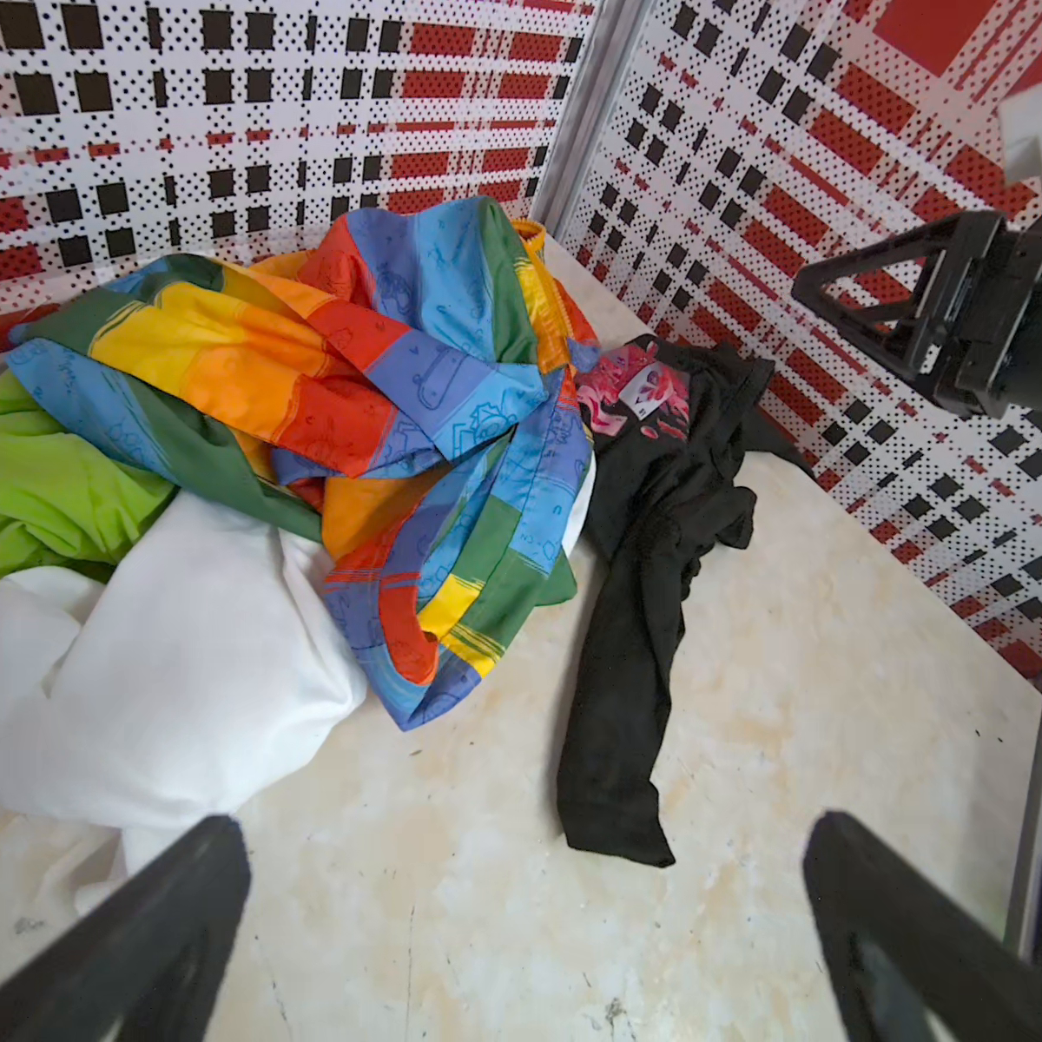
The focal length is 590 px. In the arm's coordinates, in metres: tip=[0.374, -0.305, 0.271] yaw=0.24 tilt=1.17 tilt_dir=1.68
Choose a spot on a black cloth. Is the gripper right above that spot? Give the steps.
Black cloth: at (666, 508)
Going straight down, the gripper lands at: (369, 972)
Error right in the picture ≈ 0.178 m
Error up in the picture ≈ 0.268 m
Picture right, in the arm's axes = (cos(yaw), sin(yaw)) = (cos(0.24), sin(0.24)) = (0.971, 0.238)
Picture up, in the arm's axes = (-sin(yaw), cos(yaw)) = (-0.238, 0.971)
Move = error right × picture right + error up × picture up = 0.178 × (0.971, 0.238) + 0.268 × (-0.238, 0.971) = (0.109, 0.303) m
New position = tip + move = (0.374, -0.305) + (0.109, 0.303) = (0.483, -0.002) m
Length of the move = √(0.109² + 0.303²) = 0.322 m
Lined up (within 0.02 m)? 0.322 ≥ 0.02, so no
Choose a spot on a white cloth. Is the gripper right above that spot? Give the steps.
White cloth: at (157, 692)
Going straight down, the gripper lands at: (369, 972)
Error right in the picture ≈ -0.115 m
Error up in the picture ≈ 0.091 m
Picture right, in the arm's axes = (cos(yaw), sin(yaw)) = (cos(0.24), sin(0.24)) = (0.971, 0.238)
Picture up, in the arm's axes = (-sin(yaw), cos(yaw)) = (-0.238, 0.971)
Move = error right × picture right + error up × picture up = -0.115 × (0.971, 0.238) + 0.091 × (-0.238, 0.971) = (-0.133, 0.061) m
New position = tip + move = (0.374, -0.305) + (-0.133, 0.061) = (0.241, -0.244) m
Length of the move = √((-0.133)² + 0.061²) = 0.146 m
Lined up (within 0.02 m)? 0.146 ≥ 0.02, so no
